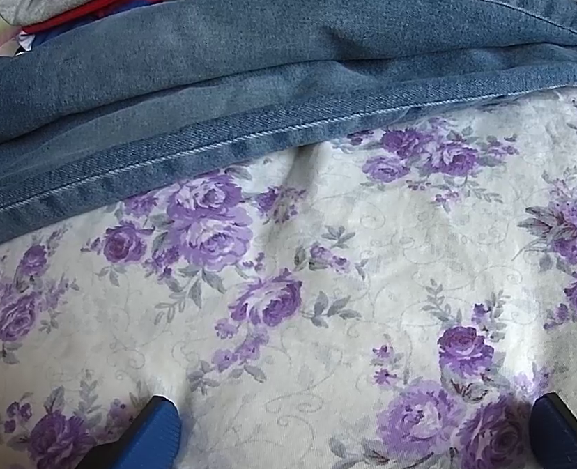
Q: Of the spot at (573, 453) and the spot at (206, 465), which sits deeper in the scene?
A: The spot at (206, 465)
Q: How far back from the lens is the spot at (318, 21)?
A: About 7.0 inches
Q: For this image, determine the depth of the spot at (68, 235).
A: About 6.1 inches
Q: I need the actual distance from the spot at (68, 235) to the spot at (573, 453), not the on-screen one.
A: About 7.0 inches
